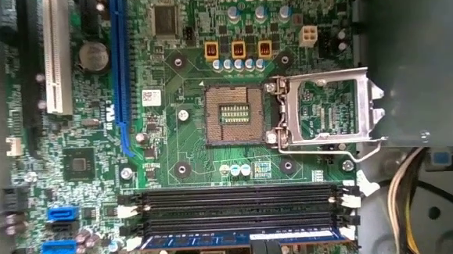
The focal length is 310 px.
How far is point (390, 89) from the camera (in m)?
0.188
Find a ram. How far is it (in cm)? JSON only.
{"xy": [196, 241], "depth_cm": 20.1}
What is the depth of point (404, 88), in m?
0.172
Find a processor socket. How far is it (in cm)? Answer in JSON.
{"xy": [236, 114], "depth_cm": 21.7}
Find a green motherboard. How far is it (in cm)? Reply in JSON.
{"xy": [188, 145], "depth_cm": 21.7}
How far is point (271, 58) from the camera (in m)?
0.216
